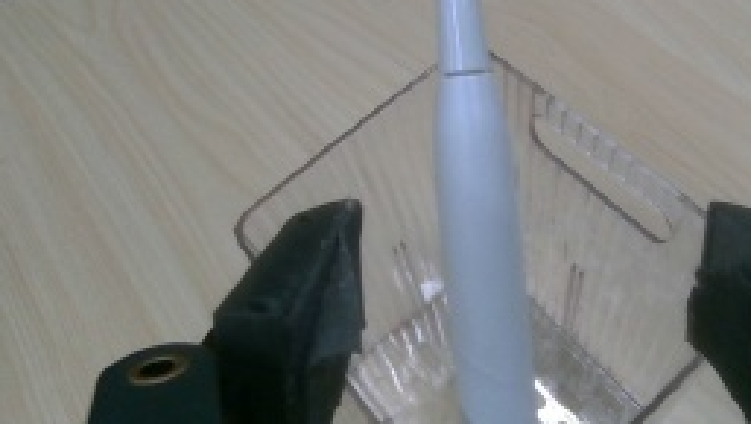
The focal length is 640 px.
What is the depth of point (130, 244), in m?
0.30
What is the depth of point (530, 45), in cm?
35.9
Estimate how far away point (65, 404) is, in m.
0.26
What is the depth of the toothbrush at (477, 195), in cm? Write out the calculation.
True size ≈ 2.2 cm
Opposite edges: (440, 199), (516, 192)
Apparent size = sqrt((516 - 440)^2 + (199 - 192)^2) = 76 px
Depth = focal length * true size / apparent size = 640 * 2.2 / 76 = 18.5 cm
